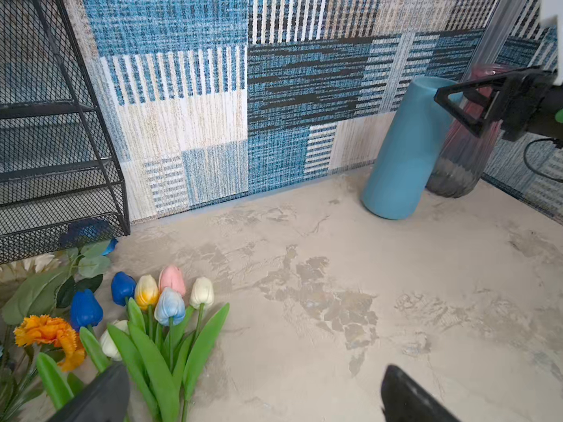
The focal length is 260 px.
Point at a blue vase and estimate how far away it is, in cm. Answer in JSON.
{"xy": [418, 130], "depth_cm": 41.0}
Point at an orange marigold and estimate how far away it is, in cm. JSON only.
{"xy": [42, 329], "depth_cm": 29.5}
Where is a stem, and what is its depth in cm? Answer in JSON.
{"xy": [184, 416], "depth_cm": 27.6}
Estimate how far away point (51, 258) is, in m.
0.370
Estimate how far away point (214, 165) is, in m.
0.519
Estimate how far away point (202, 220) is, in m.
0.504
